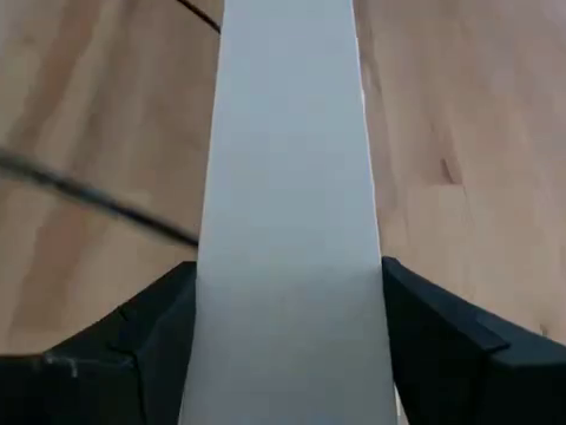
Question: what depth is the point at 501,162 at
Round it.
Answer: 26 cm

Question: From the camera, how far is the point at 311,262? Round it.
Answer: 10 cm

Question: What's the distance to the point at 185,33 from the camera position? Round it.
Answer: 30 cm

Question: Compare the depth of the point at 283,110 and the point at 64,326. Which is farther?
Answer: the point at 64,326

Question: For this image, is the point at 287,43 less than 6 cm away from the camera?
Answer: no

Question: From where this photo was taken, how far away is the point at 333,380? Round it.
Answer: 9 cm

